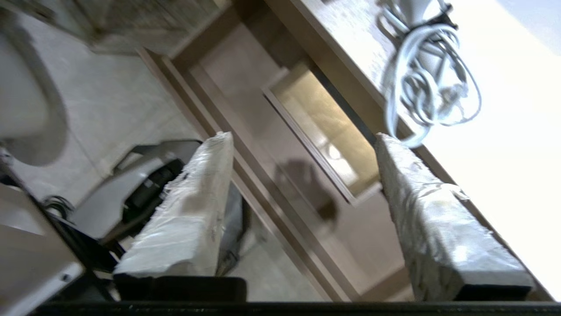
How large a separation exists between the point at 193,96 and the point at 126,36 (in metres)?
0.546

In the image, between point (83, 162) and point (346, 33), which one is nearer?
point (346, 33)

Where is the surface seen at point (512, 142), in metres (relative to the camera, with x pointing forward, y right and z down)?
(0.307, 0.248, -0.016)

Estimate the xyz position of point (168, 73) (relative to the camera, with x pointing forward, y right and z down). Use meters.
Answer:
(0.802, -0.324, -0.237)

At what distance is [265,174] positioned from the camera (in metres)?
0.889

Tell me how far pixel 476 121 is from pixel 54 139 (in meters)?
1.548

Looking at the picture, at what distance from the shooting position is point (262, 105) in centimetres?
87.6

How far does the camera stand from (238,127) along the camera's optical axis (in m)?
0.898

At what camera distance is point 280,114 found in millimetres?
838

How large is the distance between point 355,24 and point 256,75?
57.4 centimetres

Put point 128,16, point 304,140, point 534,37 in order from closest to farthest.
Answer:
point 534,37, point 304,140, point 128,16

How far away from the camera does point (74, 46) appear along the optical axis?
3.958 feet

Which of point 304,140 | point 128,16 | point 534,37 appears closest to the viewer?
point 534,37

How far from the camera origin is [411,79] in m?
0.318

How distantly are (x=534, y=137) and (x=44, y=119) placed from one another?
1.617m

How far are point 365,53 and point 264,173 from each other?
23.80 inches

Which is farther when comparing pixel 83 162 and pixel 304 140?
pixel 83 162

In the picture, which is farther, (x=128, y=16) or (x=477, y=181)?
(x=128, y=16)

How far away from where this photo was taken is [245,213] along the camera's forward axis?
3.041 feet

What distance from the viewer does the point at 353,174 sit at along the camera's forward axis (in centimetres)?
86.1

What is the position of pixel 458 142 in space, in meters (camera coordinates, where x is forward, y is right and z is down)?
(0.315, 0.195, -0.017)

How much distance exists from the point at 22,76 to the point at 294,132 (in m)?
1.180

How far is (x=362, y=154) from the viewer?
2.796 ft
